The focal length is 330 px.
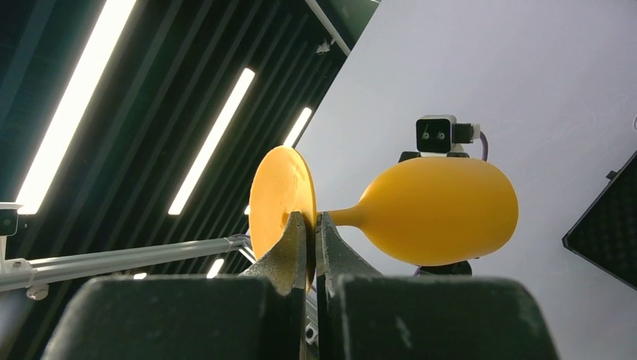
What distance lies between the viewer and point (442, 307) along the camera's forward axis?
0.032 meters

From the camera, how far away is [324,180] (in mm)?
939

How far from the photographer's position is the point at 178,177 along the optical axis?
2235 millimetres

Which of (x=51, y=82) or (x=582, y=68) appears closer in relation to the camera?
(x=582, y=68)

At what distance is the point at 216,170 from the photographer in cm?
243.7

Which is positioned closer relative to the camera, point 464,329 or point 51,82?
point 464,329

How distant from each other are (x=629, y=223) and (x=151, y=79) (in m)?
2.004

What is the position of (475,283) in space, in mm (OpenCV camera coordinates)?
(17, 11, 34)

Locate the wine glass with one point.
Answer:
(439, 210)

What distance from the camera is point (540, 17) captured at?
0.735m

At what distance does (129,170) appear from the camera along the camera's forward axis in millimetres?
1950

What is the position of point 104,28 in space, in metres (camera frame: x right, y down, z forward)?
(-0.897, -0.646, 1.355)

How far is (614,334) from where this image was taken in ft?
2.126

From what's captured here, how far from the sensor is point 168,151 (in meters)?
2.079

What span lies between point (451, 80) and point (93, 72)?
1459 millimetres

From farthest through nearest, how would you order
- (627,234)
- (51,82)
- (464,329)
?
1. (51,82)
2. (627,234)
3. (464,329)

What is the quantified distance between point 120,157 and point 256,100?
38.17 inches

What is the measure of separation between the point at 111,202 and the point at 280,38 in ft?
5.029
